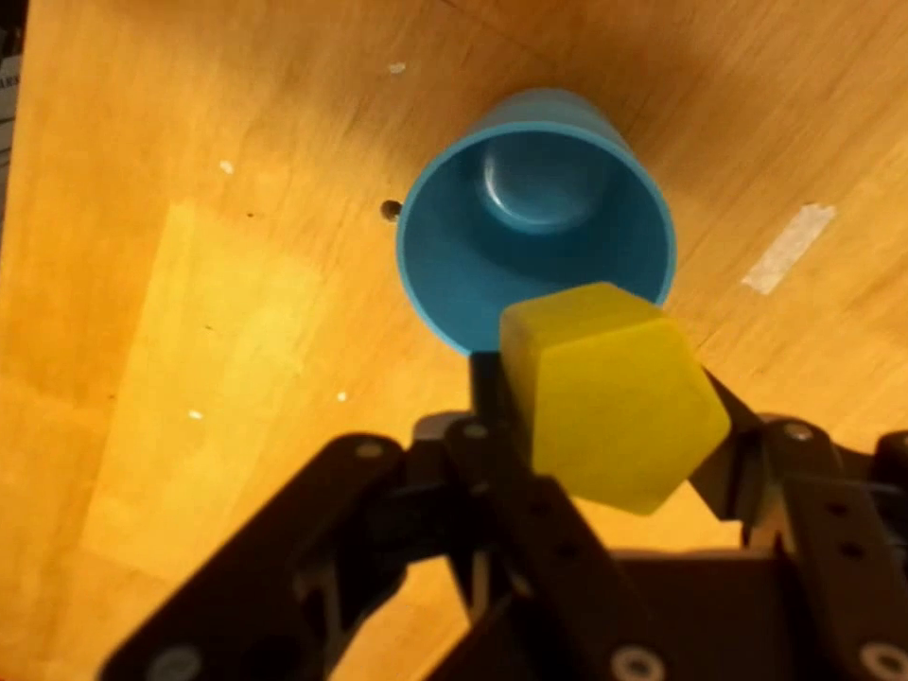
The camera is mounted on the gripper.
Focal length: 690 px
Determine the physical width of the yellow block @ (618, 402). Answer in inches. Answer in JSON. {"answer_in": 1.4}
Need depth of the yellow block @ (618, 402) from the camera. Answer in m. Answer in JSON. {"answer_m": 0.130}
